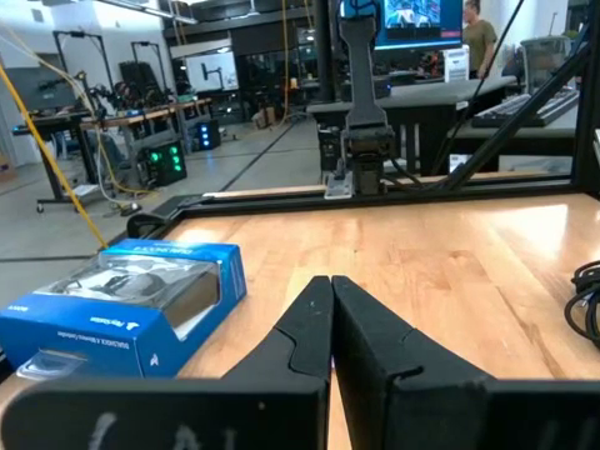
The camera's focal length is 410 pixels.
**Give the depth of the spot at pixel [495, 271] relative to the camera.**
Looks like 0.477 m.

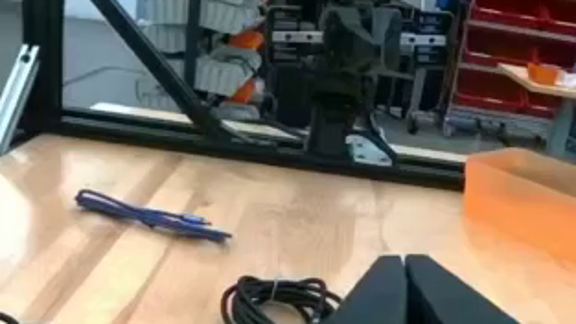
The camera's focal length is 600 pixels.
**Give the depth of the spot at pixel [540, 302] relative to the camera.**
Looks like 0.496 m.

